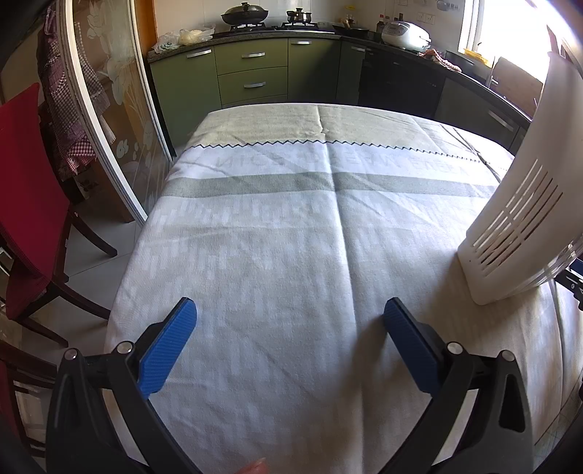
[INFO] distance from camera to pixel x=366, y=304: 11.5 centimeters
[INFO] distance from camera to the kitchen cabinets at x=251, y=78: 117.4 centimeters
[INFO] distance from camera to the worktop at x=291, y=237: 14.1 centimeters
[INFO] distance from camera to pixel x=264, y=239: 14.0 centimeters
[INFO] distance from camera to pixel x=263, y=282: 12.3 centimeters
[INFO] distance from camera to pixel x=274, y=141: 20.9 centimeters
